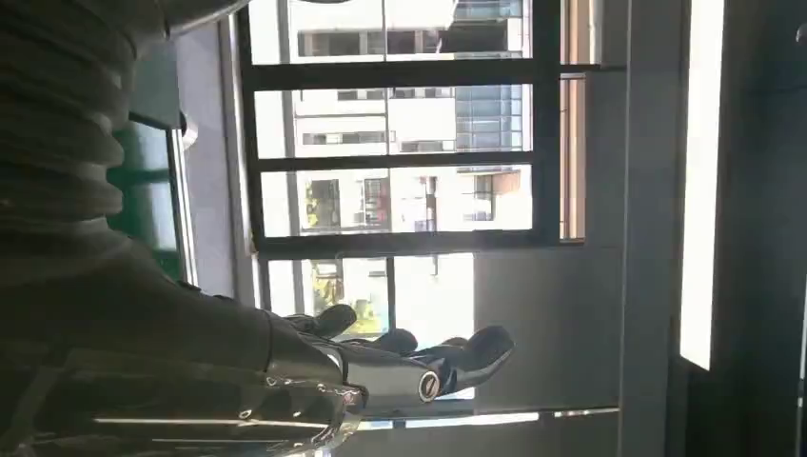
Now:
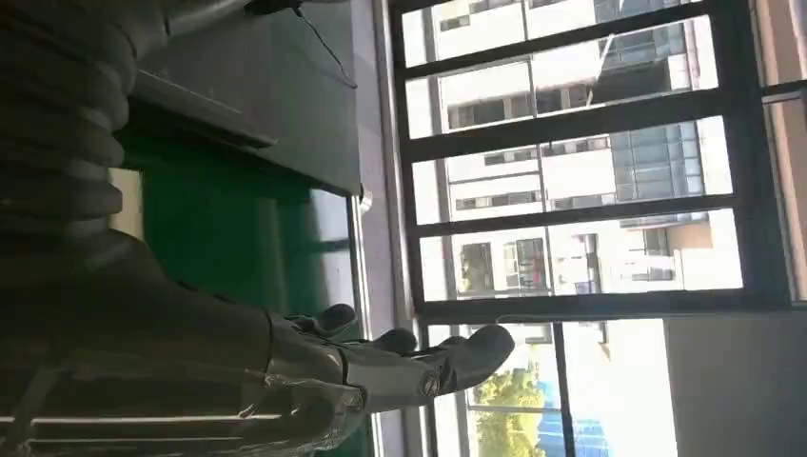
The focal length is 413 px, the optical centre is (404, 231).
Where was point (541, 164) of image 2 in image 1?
[388, 107]
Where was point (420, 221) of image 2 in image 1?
[261, 155]
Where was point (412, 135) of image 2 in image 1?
[255, 60]
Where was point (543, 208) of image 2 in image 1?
[387, 151]
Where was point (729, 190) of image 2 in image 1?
[531, 149]
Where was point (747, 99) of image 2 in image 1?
[551, 73]
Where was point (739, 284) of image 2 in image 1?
[530, 226]
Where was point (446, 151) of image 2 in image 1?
[294, 83]
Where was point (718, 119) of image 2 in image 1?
[530, 87]
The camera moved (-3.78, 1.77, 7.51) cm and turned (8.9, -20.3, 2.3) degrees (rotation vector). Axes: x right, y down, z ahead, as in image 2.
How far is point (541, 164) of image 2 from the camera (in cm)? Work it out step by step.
Same point in image 1: (388, 107)
Lens distortion: small
Corrected for the turn = (388, 107) rotated by (-8.9, 20.3, -2.3) degrees = (533, 168)
Shift in x = 533 - 541 = -8 px, too small to triangulate
Depth by eye ~ 245.5 cm
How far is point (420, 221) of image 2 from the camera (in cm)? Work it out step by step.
Same point in image 1: (261, 155)
Lens distortion: small
Corrected for the turn = (261, 155) rotated by (-8.9, 20.3, -2.3) degrees = (412, 226)
Shift in x = 412 - 420 = -8 px, too small to triangulate
Depth by eye ~ 277.1 cm
